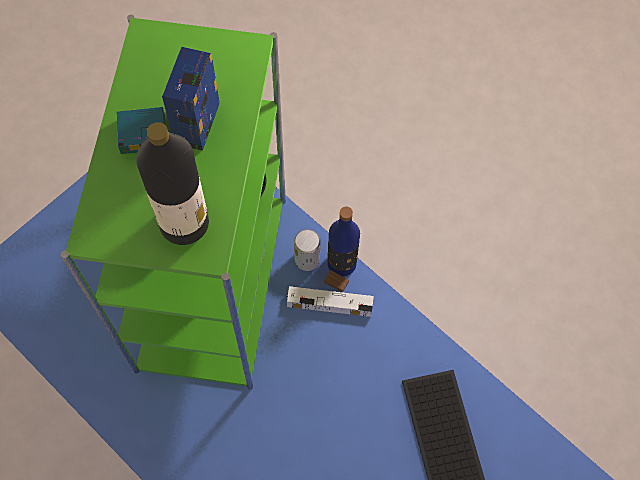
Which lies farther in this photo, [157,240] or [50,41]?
[50,41]

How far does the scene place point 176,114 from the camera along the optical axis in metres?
1.579

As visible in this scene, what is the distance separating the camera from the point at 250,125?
1.699 meters

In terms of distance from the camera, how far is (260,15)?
3.822 m

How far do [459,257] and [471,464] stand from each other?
1.326m

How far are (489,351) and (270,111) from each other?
1.585 meters

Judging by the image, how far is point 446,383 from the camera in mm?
2233

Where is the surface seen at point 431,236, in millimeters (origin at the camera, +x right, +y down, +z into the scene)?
(416, -13, 3418)

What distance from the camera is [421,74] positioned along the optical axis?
371.1cm

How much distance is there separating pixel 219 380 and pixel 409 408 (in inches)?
18.30

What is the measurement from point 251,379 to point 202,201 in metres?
0.757

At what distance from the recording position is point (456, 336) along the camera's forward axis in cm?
325.9

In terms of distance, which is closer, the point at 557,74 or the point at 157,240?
the point at 157,240

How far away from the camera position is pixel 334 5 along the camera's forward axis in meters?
3.848

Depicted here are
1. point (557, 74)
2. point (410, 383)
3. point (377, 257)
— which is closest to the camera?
point (410, 383)

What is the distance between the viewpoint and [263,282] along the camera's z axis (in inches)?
91.88

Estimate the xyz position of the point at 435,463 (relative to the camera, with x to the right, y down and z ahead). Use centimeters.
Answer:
(27.1, 52.5, 215.4)
